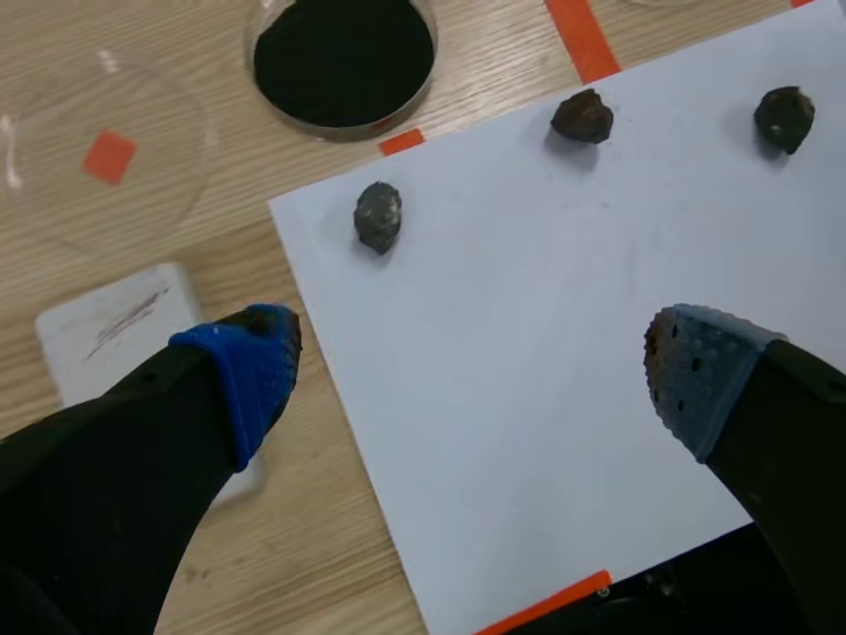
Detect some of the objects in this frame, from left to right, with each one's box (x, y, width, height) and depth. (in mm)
1. clear petri dish: [0, 50, 212, 203]; 234 mm
2. petri dish with black powder: [247, 0, 191, 140]; 239 mm
3. white paper sheet: [271, 0, 575, 635]; 229 mm
4. dark rock: [354, 181, 48, 74]; 215 mm
5. orange tape strip: [379, 128, 47, 28]; 239 mm
6. orange tape strip: [477, 570, 135, 65]; 214 mm
7. orange tape strip: [546, 0, 75, 83]; 249 mm
8. dark rock: [551, 89, 62, 55]; 225 mm
9. dark rock: [753, 86, 63, 69]; 228 mm

